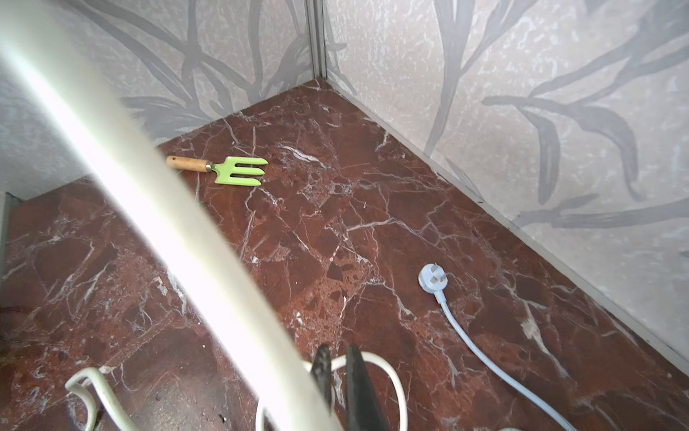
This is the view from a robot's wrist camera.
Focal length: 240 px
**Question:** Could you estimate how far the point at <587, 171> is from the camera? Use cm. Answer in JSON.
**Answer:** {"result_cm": 31}

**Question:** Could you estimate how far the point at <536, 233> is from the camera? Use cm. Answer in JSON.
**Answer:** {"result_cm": 39}

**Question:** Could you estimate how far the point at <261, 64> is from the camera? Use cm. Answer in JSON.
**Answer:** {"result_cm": 60}

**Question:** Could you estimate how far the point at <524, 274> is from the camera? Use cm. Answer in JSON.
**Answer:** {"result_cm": 35}

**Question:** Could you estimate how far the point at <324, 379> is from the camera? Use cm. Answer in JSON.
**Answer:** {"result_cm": 7}

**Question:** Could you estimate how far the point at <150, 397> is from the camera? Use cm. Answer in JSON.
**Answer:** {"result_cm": 29}

